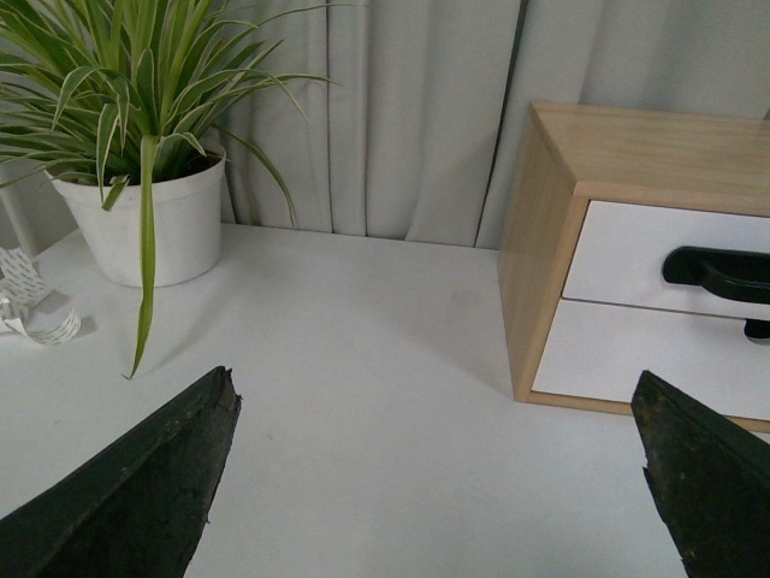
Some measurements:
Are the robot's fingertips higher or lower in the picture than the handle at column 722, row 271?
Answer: In the picture, the robot's fingertips appear lower than the handle at column 722, row 271.
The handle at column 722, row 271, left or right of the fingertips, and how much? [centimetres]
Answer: Around 21.8 centimetres right.
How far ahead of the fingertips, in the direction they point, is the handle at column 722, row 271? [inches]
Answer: Roughly 8.1 inches.
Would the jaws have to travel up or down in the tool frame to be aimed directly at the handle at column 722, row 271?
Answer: The gripper should go down.
